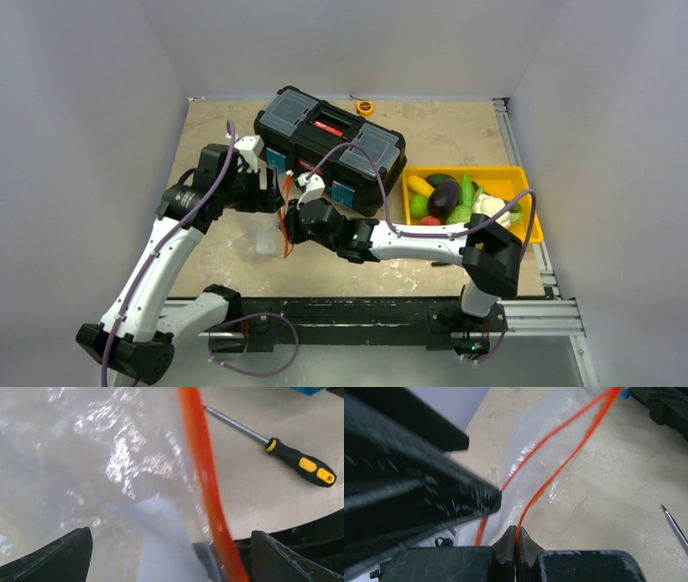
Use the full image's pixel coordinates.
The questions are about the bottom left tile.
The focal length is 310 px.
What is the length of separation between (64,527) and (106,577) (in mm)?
75

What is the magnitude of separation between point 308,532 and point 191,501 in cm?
20.2

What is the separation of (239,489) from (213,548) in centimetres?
20.6

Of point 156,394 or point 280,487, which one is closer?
point 156,394

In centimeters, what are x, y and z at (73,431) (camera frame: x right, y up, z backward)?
(-10.4, 5.7, -33.5)

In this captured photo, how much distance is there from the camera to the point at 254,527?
39.8 centimetres

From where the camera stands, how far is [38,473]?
333mm

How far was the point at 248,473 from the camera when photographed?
38.6 centimetres

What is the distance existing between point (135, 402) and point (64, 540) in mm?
248

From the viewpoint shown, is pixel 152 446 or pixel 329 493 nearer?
pixel 152 446

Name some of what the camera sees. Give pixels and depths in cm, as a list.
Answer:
- zipper (201,460): 17.7 cm

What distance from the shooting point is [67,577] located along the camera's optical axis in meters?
0.12

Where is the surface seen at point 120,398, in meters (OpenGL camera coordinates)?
(-0.056, 0.093, -0.341)

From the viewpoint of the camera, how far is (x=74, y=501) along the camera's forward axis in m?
0.34

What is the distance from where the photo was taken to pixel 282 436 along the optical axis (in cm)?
39.0

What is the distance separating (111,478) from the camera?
1.147 feet

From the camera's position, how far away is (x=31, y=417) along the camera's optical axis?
1.064ft

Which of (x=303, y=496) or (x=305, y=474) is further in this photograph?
(x=303, y=496)
